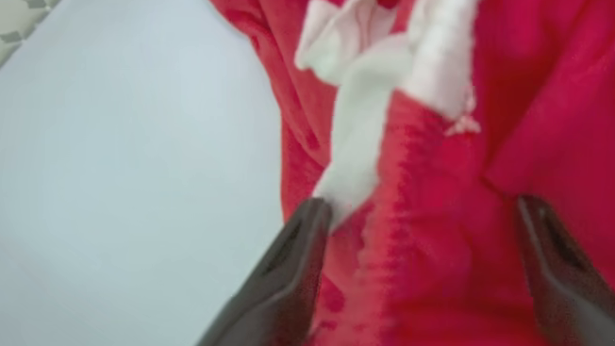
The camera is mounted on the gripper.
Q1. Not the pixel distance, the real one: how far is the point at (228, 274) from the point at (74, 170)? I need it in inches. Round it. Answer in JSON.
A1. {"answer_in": 2}

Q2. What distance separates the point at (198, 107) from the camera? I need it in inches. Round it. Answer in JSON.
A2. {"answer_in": 6}

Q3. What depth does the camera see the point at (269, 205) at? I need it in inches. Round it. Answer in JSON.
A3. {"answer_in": 6}

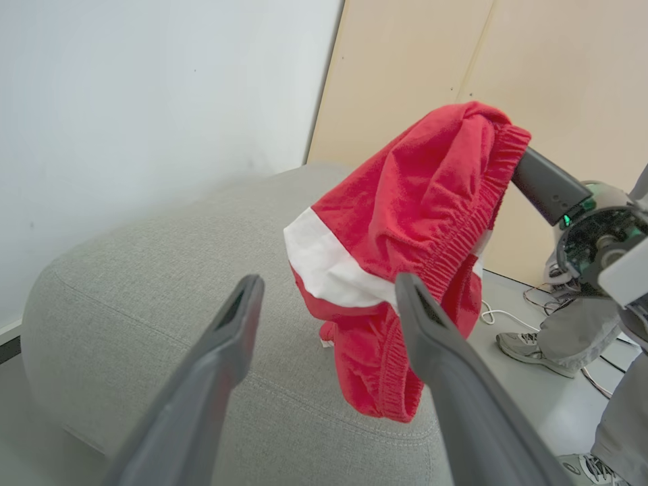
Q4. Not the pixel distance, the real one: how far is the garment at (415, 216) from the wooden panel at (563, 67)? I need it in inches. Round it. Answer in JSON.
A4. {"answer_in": 58}

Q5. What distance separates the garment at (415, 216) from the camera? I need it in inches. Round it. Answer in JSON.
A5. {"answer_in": 7}

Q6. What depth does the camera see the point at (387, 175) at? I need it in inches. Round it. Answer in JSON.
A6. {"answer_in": 7}

